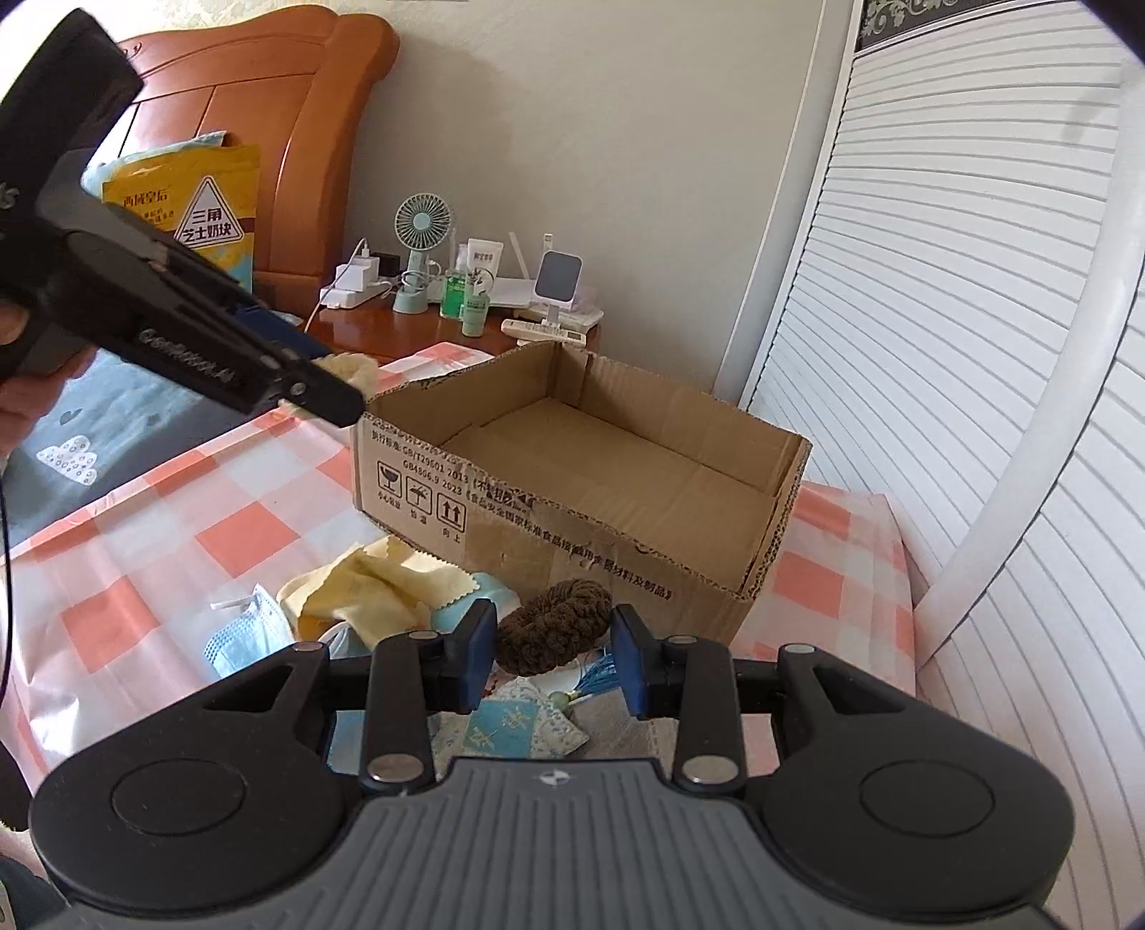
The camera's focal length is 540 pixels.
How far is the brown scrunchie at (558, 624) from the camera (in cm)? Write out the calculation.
Physical size ~ 1.9 cm
Opposite edges: (534, 598), (573, 658)
Apparent size = sqrt((573 - 534)**2 + (658 - 598)**2) = 72 px
Distance = focal length * physical size / apparent size = 540 * 1.9 / 72 = 14.2 cm
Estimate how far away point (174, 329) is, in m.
0.117
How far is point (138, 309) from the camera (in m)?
0.106
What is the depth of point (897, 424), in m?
0.519
